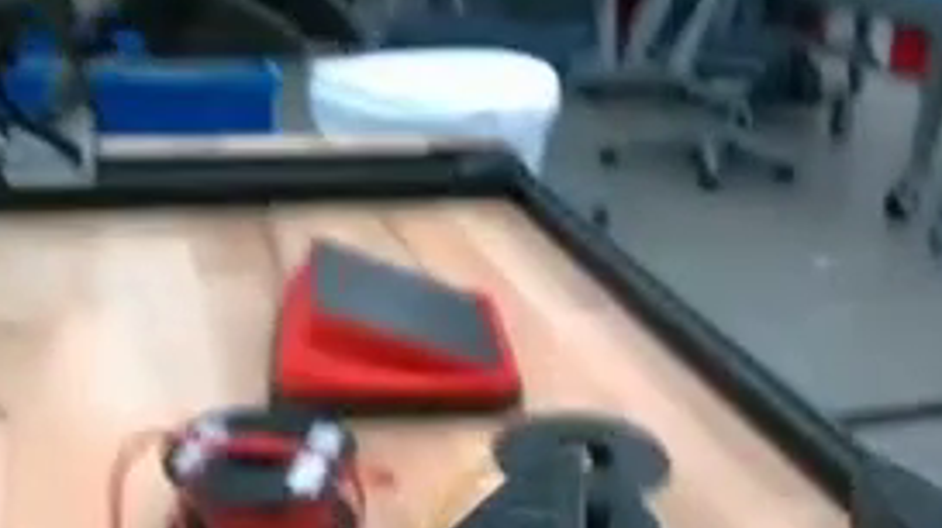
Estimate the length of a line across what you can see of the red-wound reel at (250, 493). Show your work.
True size ≈ 6.0 cm
Edges: (177, 493), (357, 493)
Apparent size = 357 − 177 = 180 px
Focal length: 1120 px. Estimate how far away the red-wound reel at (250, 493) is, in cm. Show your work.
Distance = focal length × true size ÷ apparent size = 1120 × 6.0 ÷ 180 = 37.3 cm
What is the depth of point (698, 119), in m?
4.052
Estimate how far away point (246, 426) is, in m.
0.414
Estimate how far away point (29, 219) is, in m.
0.683
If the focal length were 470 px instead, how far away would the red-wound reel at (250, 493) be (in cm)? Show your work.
Distance = focal length × true size ÷ apparent size = 470 × 6.0 ÷ 180 = 15.7 cm
